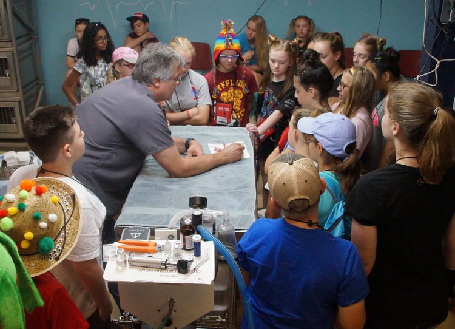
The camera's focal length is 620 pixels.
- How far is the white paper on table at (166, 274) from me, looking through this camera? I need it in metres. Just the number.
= 2.100
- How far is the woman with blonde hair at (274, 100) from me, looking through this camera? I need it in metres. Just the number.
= 4.085
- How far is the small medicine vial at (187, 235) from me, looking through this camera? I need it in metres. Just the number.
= 2.179
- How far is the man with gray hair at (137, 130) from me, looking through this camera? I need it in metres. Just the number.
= 2.910
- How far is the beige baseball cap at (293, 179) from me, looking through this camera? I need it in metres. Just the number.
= 2.117
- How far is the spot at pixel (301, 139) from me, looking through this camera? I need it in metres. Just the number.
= 2.812
